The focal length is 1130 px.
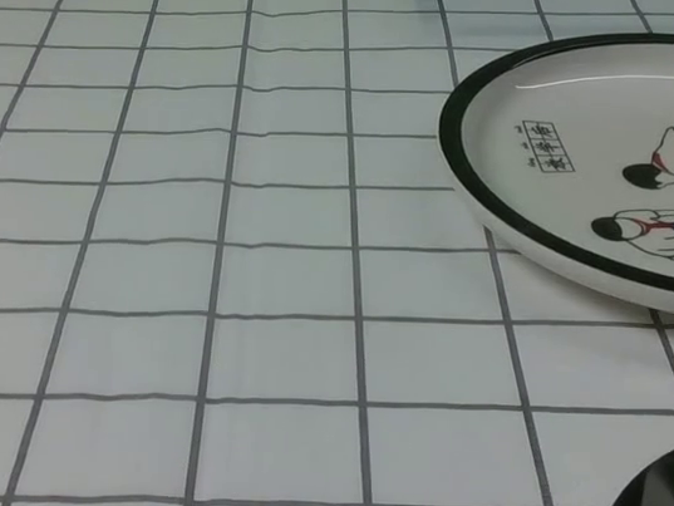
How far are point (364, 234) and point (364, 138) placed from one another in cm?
6.8

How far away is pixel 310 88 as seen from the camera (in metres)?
0.493

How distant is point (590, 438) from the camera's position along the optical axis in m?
0.322

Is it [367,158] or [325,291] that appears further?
[367,158]

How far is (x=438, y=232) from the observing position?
0.403 meters

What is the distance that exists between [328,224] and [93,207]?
8.6 cm

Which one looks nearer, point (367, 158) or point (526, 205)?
point (526, 205)

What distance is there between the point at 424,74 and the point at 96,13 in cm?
16.9

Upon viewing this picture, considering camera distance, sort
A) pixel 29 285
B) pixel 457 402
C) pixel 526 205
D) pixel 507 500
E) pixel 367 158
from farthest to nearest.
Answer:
pixel 367 158 > pixel 526 205 > pixel 29 285 > pixel 457 402 > pixel 507 500

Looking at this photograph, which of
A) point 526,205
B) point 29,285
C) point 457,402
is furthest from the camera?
point 526,205

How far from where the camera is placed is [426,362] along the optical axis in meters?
0.346

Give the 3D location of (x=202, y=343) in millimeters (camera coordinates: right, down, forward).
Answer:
(-42, 28, 350)

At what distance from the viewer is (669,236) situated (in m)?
0.396

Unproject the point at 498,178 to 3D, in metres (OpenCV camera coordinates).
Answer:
(0.060, -0.027, 0.421)

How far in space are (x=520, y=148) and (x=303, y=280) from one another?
0.115 m

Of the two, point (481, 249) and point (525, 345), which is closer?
point (525, 345)

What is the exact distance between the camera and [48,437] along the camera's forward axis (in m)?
0.314

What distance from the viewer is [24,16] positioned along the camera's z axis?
546 millimetres

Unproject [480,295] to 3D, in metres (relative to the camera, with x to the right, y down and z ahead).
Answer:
(0.047, 0.014, 0.374)

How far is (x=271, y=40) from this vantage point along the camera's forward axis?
1.741 feet

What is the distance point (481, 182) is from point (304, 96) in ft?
0.403

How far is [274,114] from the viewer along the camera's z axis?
47.1 cm

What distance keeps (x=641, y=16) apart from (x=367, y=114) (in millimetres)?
172
